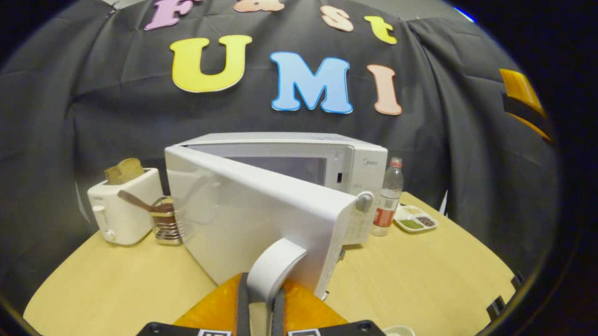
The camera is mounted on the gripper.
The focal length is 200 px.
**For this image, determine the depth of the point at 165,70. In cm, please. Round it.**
60

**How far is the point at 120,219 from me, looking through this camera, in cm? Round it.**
32

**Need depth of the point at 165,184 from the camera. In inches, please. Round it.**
26

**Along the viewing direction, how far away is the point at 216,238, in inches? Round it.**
8

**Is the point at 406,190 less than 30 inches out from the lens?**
no

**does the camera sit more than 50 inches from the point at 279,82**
no

